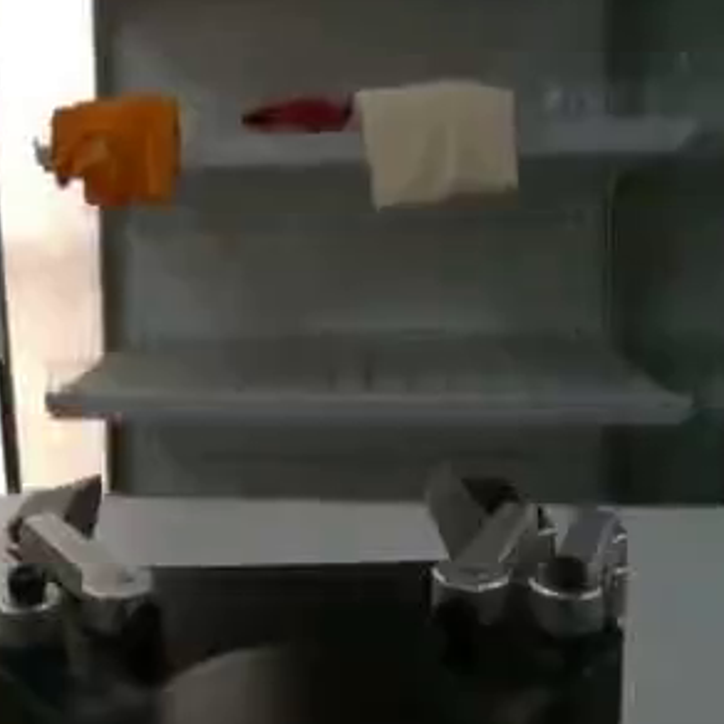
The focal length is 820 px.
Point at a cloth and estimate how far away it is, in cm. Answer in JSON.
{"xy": [435, 125], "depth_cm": 109.1}
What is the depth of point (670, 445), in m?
1.194
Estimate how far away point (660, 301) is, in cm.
122.9
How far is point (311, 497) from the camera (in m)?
1.542
